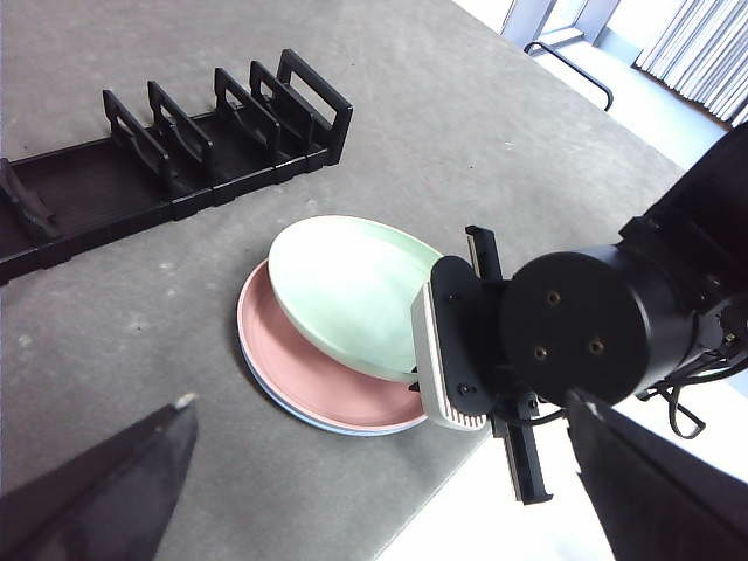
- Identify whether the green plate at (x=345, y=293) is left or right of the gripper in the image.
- The green plate at (x=345, y=293)? left.
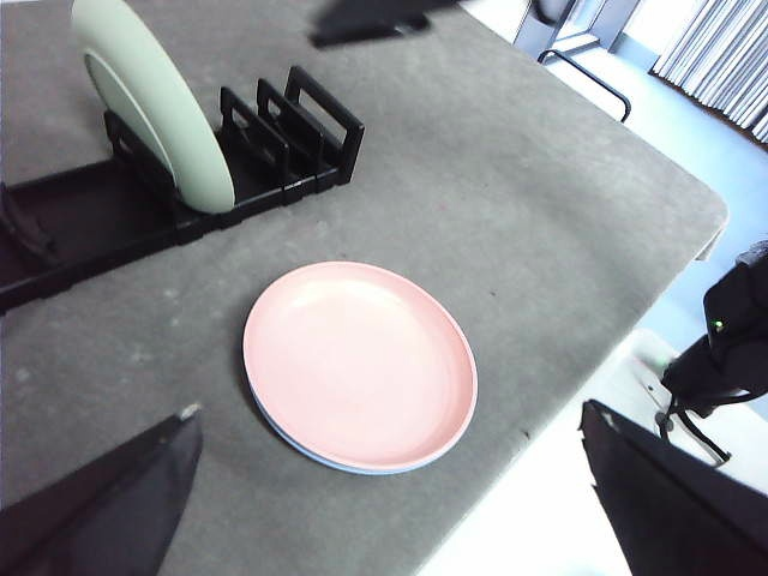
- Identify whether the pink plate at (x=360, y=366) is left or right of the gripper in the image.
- The pink plate at (x=360, y=366)? left.
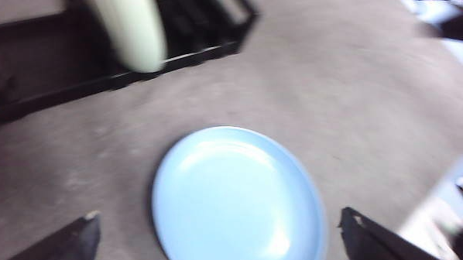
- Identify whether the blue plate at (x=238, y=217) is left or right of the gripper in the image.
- The blue plate at (x=238, y=217)? right.
